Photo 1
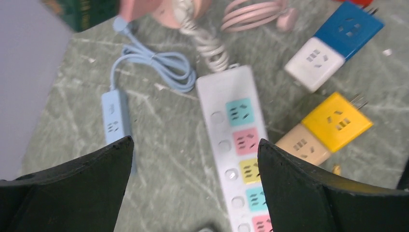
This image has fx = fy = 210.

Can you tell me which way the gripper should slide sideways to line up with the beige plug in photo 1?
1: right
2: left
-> 1: right
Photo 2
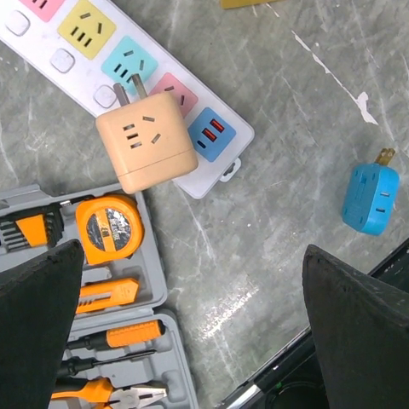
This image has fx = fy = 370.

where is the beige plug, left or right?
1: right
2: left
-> 2: left
